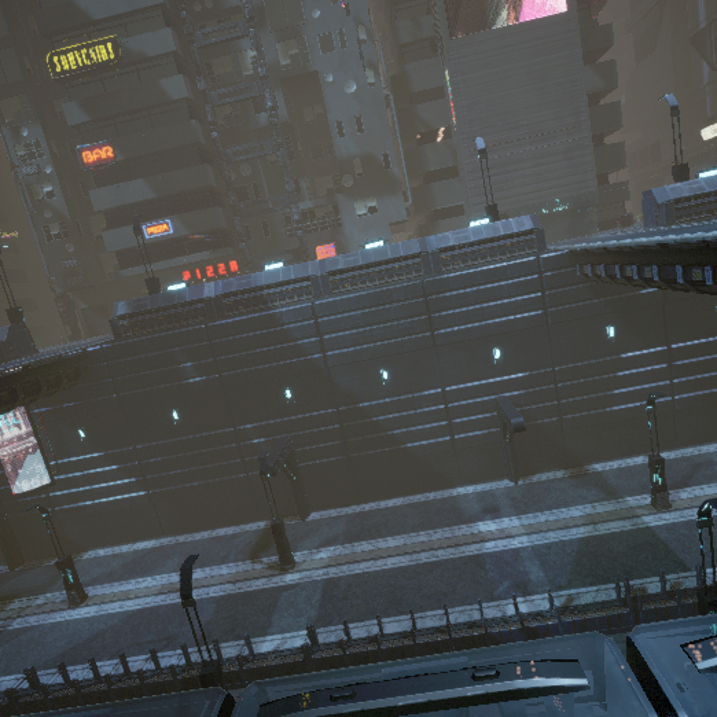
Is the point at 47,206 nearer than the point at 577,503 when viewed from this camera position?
No

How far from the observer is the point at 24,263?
154 feet

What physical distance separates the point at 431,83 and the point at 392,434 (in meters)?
27.3

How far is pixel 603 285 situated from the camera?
21874mm

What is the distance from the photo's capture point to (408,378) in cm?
2407

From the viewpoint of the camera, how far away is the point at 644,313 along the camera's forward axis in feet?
72.9

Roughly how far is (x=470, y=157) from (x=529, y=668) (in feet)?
102

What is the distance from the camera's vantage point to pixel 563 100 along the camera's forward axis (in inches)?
1177

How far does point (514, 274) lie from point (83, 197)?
3417 centimetres

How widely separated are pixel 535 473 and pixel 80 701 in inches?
870

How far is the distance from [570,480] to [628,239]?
12.9 metres

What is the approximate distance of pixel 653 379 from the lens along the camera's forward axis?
22708 mm

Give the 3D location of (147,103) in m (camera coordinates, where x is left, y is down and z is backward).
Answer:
(14.75, -17.95, -31.08)

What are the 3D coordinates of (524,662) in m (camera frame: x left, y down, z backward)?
(-3.19, 5.82, -8.50)

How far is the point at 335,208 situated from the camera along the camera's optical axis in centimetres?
3530

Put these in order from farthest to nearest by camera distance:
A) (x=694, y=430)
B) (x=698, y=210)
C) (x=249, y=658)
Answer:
(x=694, y=430)
(x=698, y=210)
(x=249, y=658)

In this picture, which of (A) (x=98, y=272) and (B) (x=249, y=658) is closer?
(B) (x=249, y=658)

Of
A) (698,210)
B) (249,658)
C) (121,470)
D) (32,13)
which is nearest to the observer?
(249,658)

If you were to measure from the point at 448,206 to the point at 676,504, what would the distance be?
25.9 m

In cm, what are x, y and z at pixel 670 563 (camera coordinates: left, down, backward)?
(-1186, 776, -1632)

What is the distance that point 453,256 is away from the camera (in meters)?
22.9

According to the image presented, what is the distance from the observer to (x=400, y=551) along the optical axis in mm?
20848
